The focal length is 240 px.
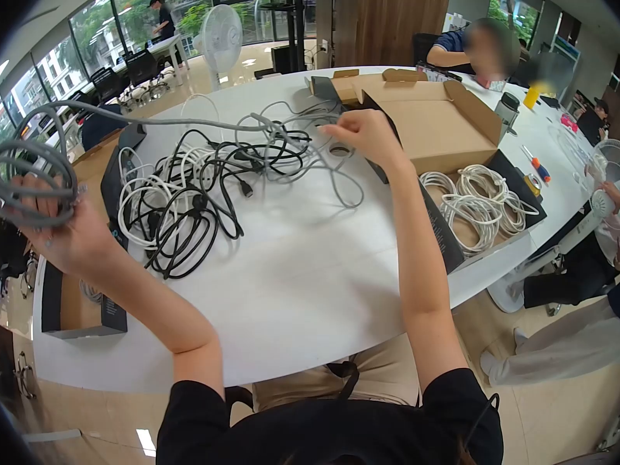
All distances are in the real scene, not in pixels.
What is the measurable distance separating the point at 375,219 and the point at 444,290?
0.671 ft

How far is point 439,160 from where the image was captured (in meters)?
0.462

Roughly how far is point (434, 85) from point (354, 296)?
679 millimetres

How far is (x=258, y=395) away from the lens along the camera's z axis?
47.8 cm

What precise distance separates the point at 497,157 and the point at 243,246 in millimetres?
713

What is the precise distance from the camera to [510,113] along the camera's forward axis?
1.431 feet

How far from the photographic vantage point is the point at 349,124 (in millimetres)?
323

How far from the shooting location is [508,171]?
1.598 ft

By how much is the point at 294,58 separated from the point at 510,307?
2718 mm

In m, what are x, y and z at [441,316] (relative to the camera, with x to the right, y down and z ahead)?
(0.182, 0.119, 0.280)

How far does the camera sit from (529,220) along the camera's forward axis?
403mm

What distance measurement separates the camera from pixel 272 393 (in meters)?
0.470

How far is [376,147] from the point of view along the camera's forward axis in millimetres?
295

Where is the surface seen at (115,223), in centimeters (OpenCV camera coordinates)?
(-44.2, -1.9, 40.4)

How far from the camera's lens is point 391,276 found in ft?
1.328

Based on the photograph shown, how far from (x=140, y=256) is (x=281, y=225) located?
0.328 metres

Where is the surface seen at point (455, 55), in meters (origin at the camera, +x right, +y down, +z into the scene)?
(0.810, -1.014, 0.874)

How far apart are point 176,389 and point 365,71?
1132mm
